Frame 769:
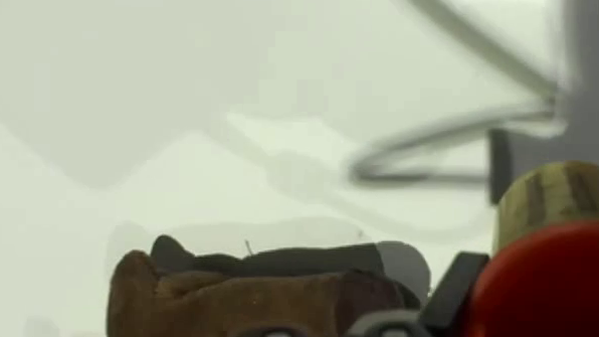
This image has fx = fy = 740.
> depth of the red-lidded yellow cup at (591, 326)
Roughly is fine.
The depth is 13 cm.
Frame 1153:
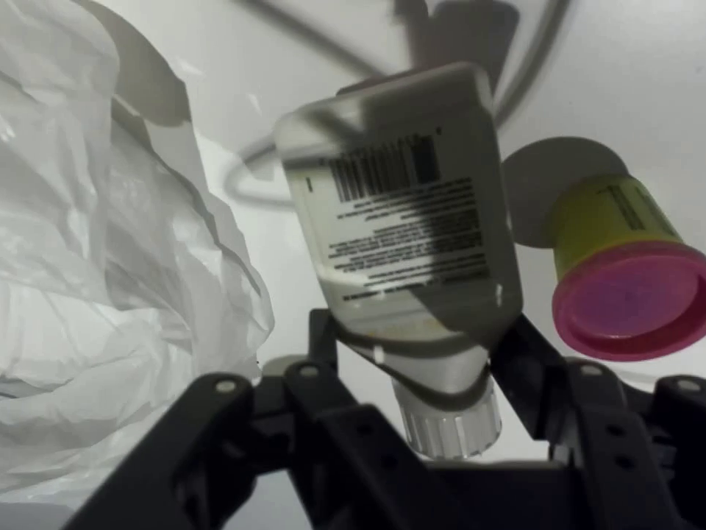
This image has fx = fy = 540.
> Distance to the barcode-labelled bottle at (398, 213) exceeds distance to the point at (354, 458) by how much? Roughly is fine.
6 cm farther.
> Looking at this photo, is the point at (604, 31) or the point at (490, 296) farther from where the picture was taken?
That's the point at (604, 31).
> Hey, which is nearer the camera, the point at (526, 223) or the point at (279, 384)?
The closer one is the point at (279, 384).
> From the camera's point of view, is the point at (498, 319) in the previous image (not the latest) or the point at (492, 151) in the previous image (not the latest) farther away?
It would be the point at (492, 151) in the previous image (not the latest).
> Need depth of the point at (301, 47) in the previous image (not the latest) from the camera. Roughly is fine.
27 cm or so.
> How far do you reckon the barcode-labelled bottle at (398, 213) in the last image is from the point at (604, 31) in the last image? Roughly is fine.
10 cm
